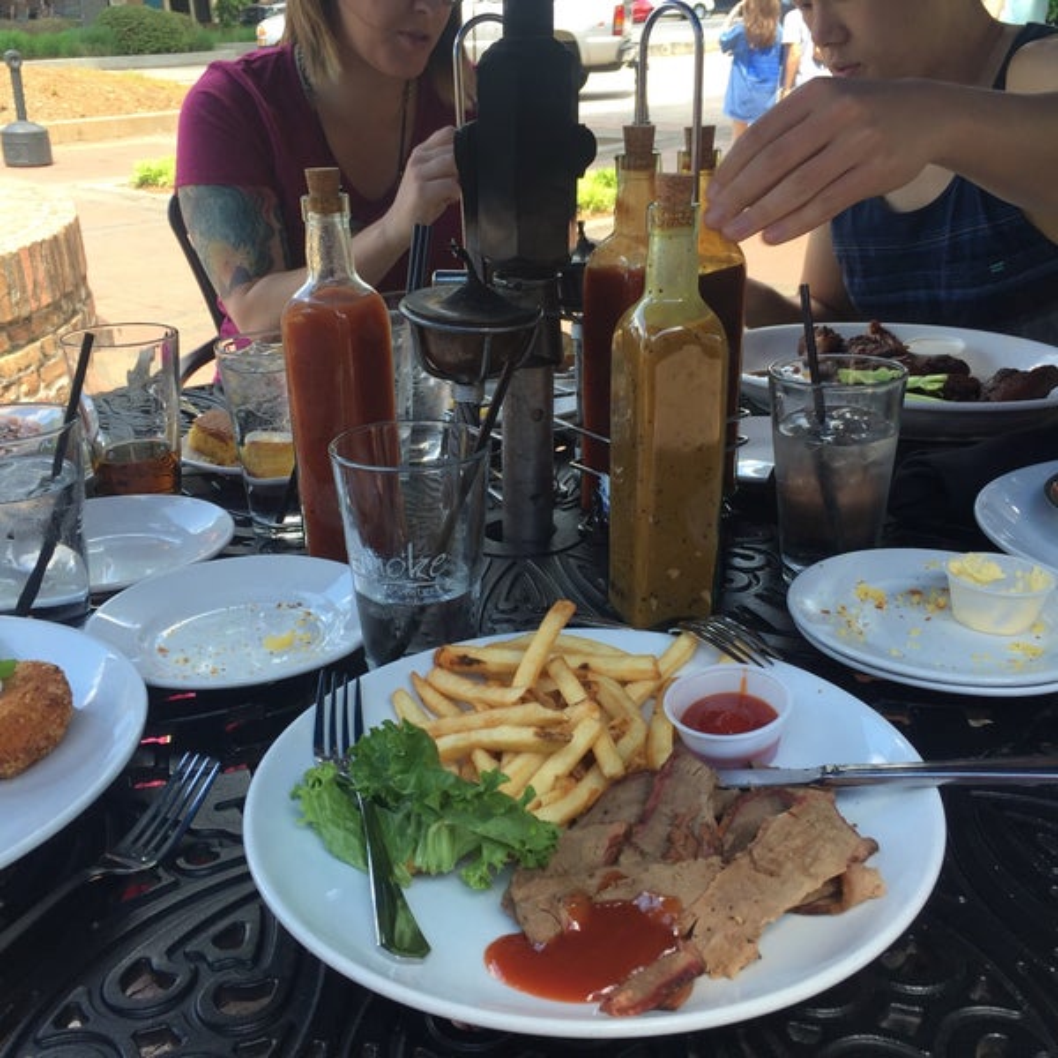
Please tell me whether the hot sauce bottle at column 667, row 427 or the white plate with ribs at column 482, row 916 is farther from the camera.
the hot sauce bottle
Please tell me whether the metal fork on table at column 376, row 849 or the glass with straw at column 833, row 450 is farther from the camera.
the glass with straw
Please tell me whether the surface at column 461, row 549 or the surface at column 210, row 535 is farther from the camera.
the surface at column 210, row 535
